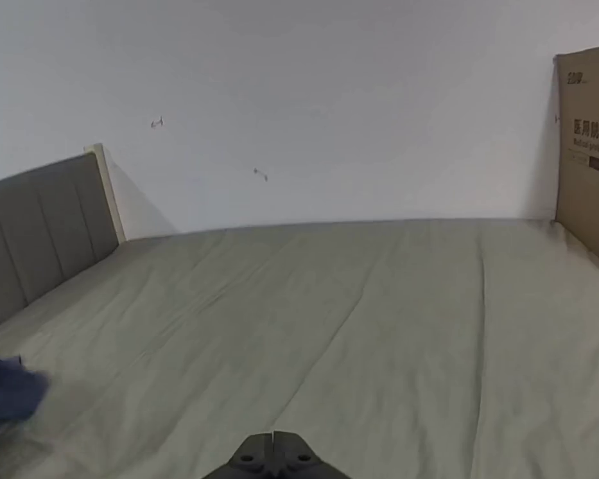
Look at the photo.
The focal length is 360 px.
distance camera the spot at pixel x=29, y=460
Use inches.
Somewhere near 12.3 inches.
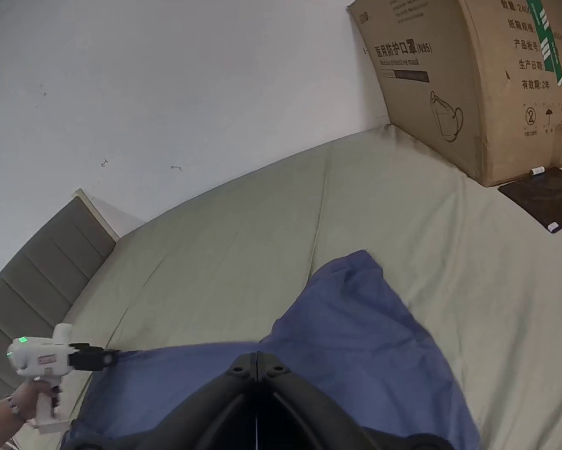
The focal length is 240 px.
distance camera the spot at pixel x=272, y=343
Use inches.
Somewhere near 12.2 inches.
